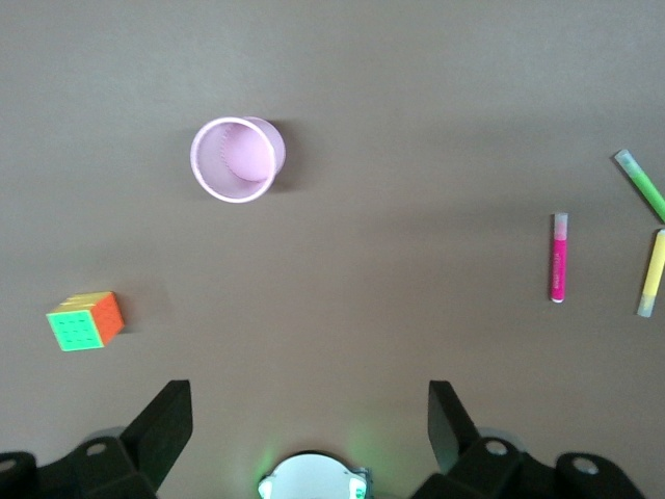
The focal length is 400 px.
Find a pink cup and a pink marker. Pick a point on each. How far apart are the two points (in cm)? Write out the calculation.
Pink cup: at (237, 158), depth ≈ 51.7 cm
Pink marker: at (560, 259), depth ≈ 55.5 cm
Difference in the image plane ≈ 45.7 cm
Depth difference = 55.5 − 51.7 = 3.8 cm
Distance = √(difference in the image plane² + depth difference²) = √(45.7² + 3.8²) = 45.9 cm
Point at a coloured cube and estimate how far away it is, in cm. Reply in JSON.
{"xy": [86, 321], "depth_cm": 54.5}
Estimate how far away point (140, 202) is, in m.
0.55
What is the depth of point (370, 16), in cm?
46.3
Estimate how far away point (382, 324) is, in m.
0.60
